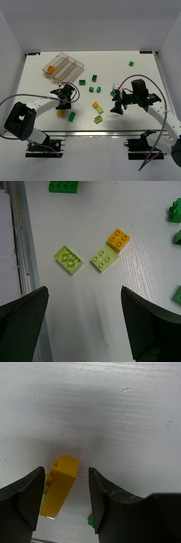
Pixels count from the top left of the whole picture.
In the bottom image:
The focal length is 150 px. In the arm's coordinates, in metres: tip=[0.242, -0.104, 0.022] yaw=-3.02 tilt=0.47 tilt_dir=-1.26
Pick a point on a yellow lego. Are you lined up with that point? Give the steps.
Yellow lego: pixel (61, 487)
Going straight down, the gripper lands at: (66, 470)
Offset right in the image ~ -0.002 m
Offset up in the image ~ -0.009 m
Image right, in the arm's axes = (cos(yaw), sin(yaw)) = (cos(-3.02), sin(-3.02)) = (-0.993, -0.121)
Image up, in the arm's axes = (-sin(yaw), cos(yaw)) = (0.121, -0.993)
Move = offset right * image right + offset up * image up = -0.002 * (-0.993, -0.121) + (-0.009) * (0.121, -0.993) = (0.001, 0.009) m
Goal = tip + move = (0.242, -0.104) + (0.001, 0.009) = (0.243, -0.095) m
Distance to move = sqrt(0.001**2 + 0.009**2) = 0.009 m
Lined up (within 0.02 m)? 0.009 < 0.02, so yes
